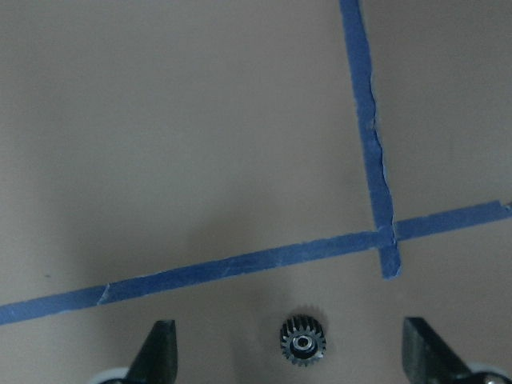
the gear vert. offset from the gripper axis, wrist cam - Down by 0.6 inches
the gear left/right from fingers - Right by 0.4 inches
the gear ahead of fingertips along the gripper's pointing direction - 0.8 inches
